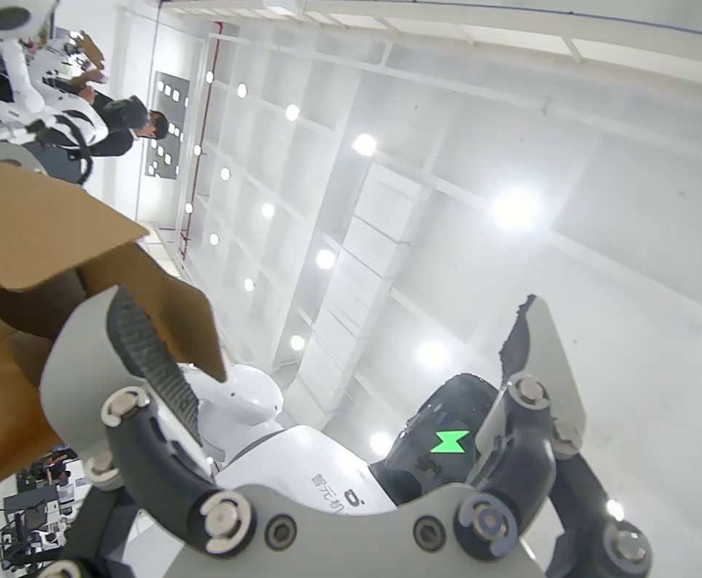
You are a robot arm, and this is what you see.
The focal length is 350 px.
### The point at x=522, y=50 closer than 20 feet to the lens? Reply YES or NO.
YES

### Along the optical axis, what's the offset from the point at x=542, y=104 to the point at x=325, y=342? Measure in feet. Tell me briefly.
7.9 feet farther.

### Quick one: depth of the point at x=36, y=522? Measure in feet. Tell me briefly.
Roughly 14.2 feet.

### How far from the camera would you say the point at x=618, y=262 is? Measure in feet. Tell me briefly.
Depth: 12.0 feet.

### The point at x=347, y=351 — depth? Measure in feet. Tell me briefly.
20.0 feet from the camera.

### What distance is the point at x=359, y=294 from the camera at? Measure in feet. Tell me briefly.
Approximately 19.3 feet.

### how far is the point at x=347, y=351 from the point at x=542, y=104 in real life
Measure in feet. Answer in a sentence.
That's roughly 14.8 feet.

